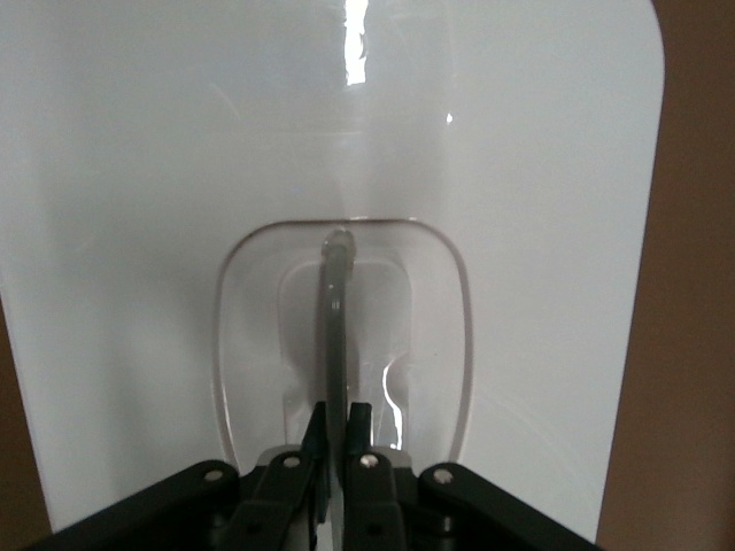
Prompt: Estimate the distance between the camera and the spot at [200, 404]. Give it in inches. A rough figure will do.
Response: 8 inches.

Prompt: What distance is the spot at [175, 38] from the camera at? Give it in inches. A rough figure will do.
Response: 7 inches.

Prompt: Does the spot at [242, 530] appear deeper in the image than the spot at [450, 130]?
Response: No.

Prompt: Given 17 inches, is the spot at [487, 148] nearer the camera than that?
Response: Yes.

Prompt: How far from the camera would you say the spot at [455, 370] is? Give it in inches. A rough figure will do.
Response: 8 inches.

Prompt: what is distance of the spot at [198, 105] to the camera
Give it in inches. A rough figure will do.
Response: 7 inches.

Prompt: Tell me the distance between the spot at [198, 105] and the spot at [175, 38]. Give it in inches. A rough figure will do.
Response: 1 inch.

